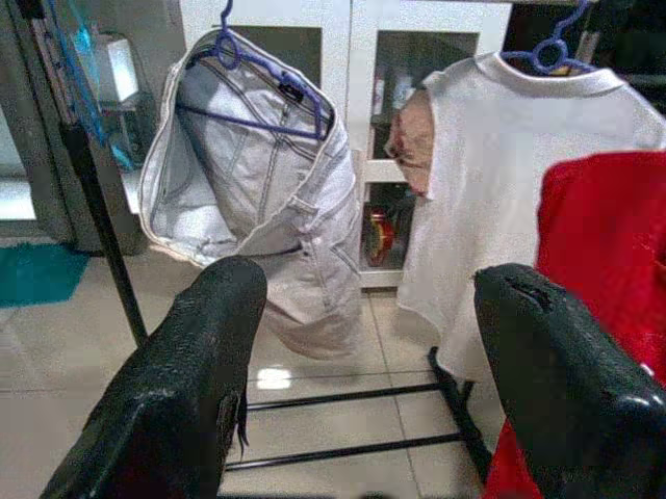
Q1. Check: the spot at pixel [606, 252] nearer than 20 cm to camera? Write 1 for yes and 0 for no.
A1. 0

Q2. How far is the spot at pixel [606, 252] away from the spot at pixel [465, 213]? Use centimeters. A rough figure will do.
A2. ~41 cm

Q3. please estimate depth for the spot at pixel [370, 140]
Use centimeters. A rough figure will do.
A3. ~100 cm

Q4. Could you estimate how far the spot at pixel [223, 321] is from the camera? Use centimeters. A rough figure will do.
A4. ~7 cm

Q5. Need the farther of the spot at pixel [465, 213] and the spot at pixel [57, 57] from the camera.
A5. the spot at pixel [465, 213]

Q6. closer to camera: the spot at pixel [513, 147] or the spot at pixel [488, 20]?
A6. the spot at pixel [513, 147]

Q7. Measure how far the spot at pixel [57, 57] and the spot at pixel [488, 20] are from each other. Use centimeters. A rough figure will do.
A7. ~79 cm

